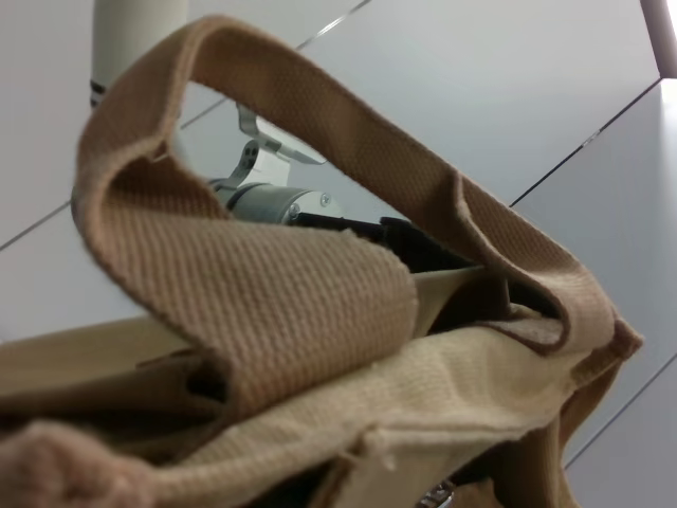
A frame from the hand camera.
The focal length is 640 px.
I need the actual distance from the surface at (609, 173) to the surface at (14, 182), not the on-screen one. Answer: 85.0 cm.
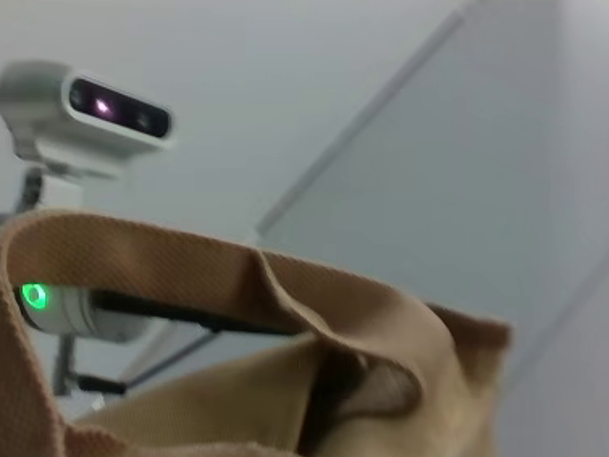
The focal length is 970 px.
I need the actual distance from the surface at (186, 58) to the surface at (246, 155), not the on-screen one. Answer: 13.5 cm.
